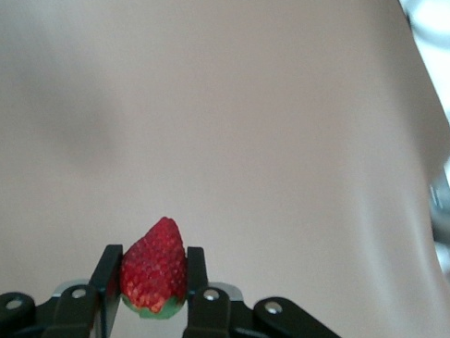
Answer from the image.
> Would a 16 mm slot accommodate the strawberry widthwise?
no
